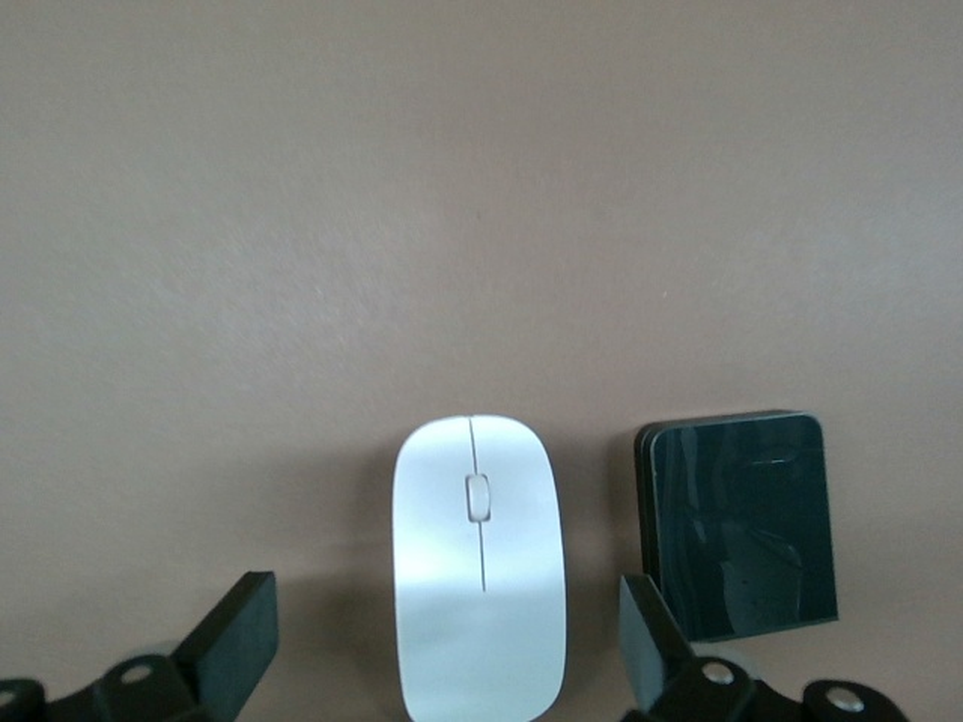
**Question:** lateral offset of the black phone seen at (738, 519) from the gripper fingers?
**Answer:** Right: 105 millimetres

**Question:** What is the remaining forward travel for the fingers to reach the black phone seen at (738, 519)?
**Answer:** Approx. 55 millimetres

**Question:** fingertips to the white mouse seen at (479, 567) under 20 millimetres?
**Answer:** No

